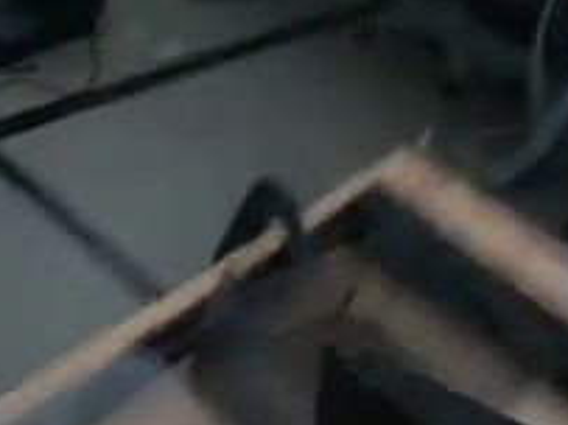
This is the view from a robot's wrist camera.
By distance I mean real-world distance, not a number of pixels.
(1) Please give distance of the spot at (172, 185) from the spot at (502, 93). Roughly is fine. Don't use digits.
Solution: one hundred fifty-nine centimetres
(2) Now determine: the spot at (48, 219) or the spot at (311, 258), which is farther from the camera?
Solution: the spot at (48, 219)
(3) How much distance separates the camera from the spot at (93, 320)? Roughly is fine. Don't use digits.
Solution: one hundred seventy-four centimetres
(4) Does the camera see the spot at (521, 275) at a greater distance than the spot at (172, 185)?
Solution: no
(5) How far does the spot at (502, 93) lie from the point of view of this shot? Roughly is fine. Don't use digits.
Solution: three hundred thirty-nine centimetres
